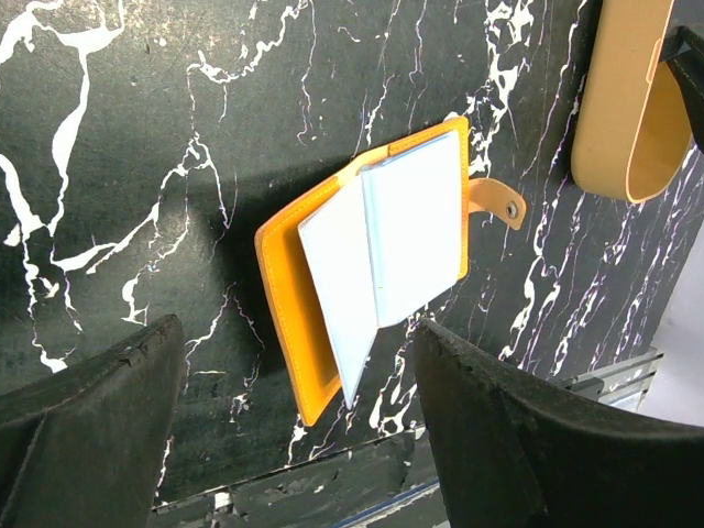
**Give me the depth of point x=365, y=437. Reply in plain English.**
Looking through the camera, point x=365, y=437 is about 31.8 centimeters away.

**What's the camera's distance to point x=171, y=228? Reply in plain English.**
Point x=171, y=228 is at a depth of 18.2 centimeters.

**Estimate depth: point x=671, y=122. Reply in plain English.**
Point x=671, y=122 appears at a camera distance of 38.2 centimeters.

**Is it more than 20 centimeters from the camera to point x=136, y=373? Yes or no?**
no

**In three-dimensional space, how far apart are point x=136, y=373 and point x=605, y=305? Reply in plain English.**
The vector from point x=136, y=373 to point x=605, y=305 has a length of 52.1 centimeters.

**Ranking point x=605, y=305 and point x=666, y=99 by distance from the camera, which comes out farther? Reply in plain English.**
Between point x=605, y=305 and point x=666, y=99, the greater distance from the camera belongs to point x=605, y=305.

